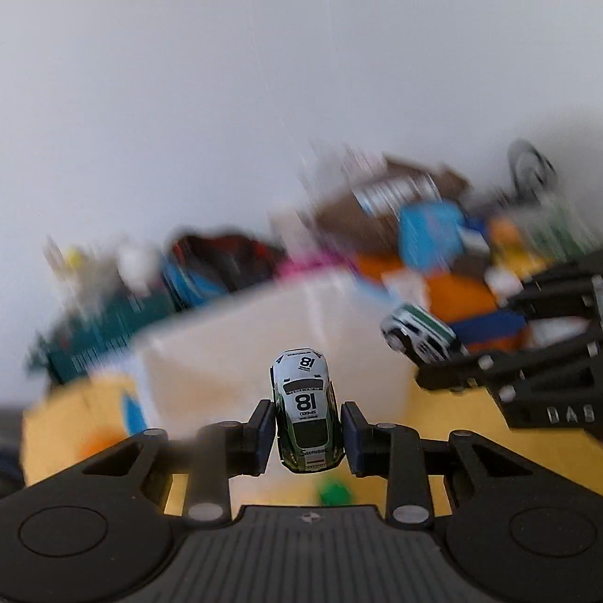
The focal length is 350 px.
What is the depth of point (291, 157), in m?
0.735
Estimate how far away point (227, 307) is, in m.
0.397
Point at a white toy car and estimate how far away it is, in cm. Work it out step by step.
Pixel: (308, 428)
Opposite edges: (299, 349), (313, 471)
Span in pixels = √((313 - 299)² + (471 - 349)²) = 123 px
Physical span ≈ 5.1 cm
Depth = focal length · physical span / span in pixels = 350 · 5.1 / 123 = 14.5 cm
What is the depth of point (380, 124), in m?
0.762
